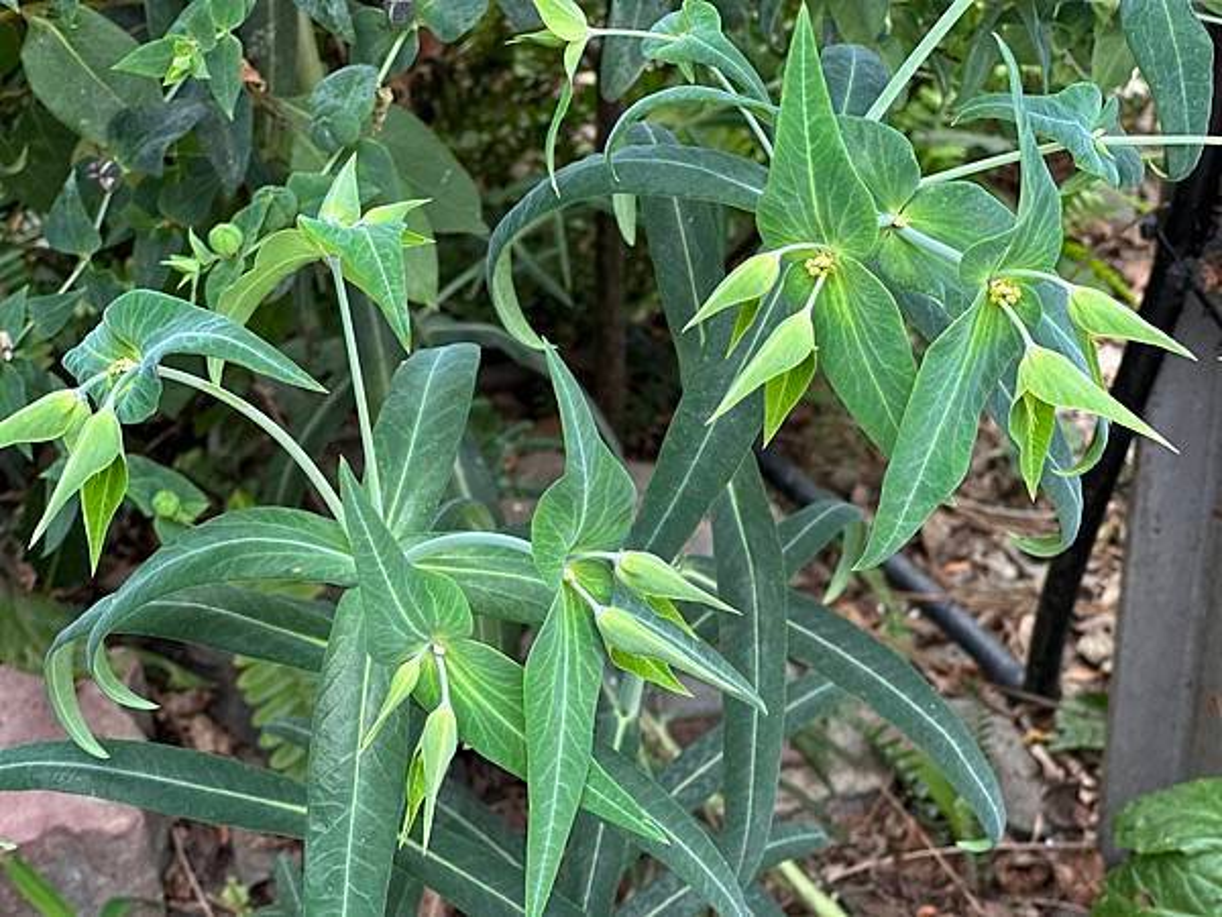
From end to end, how long is the lanceolate leaf at (754, 661), in centimeters? Answer in a sentence.
I'd say 12.5 centimetres.
The small twig at (956, 852): how wide, in centimeters? Tell me briefly.
roughly 0.3 centimetres
Please work out how wide the black irrigation hose at (911, 583) is. Give it in centimeters. Tell me briefly.
About 1.3 centimetres.
Tell me which is bigger: the green stem at (357, 384) or the small twig at (956, 852). Tell me briefly.
The small twig.
Give me the depth of the green stem at (357, 384). Give it in centimeters. Answer in a sentence.
It's 65.0 centimetres away.
closer to camera: the small twig at (956, 852) or the lanceolate leaf at (754, 661)? Tell me briefly.
The lanceolate leaf.
